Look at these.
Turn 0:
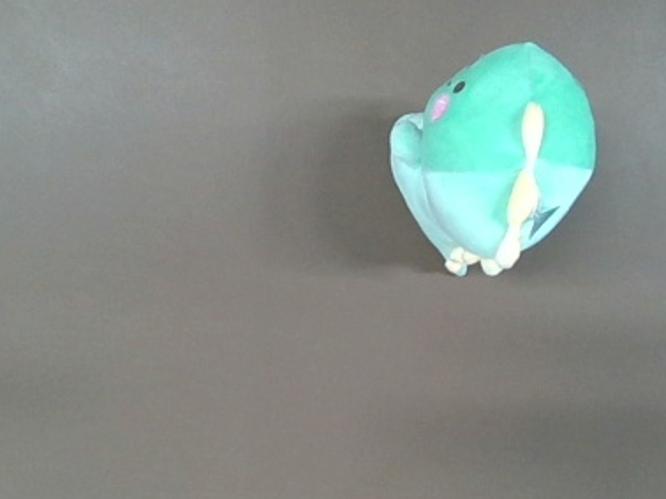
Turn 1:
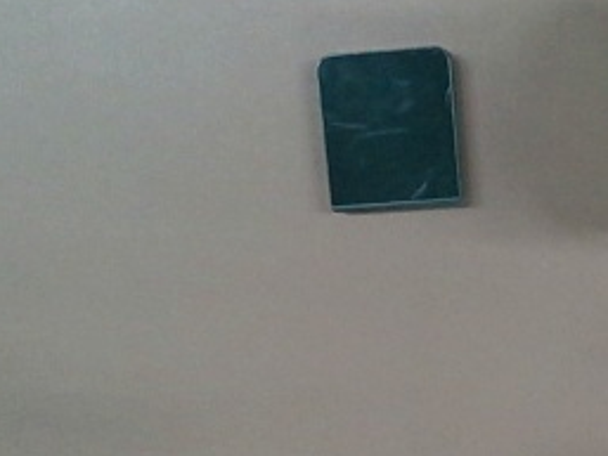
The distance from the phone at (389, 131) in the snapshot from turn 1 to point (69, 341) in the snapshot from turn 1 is 22.7 cm.
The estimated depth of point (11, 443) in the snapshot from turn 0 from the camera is 59.6 cm.
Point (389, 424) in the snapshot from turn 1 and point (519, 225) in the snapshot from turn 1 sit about 14.0 cm from each other.
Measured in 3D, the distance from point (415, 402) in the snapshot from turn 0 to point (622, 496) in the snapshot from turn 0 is 20.6 cm.
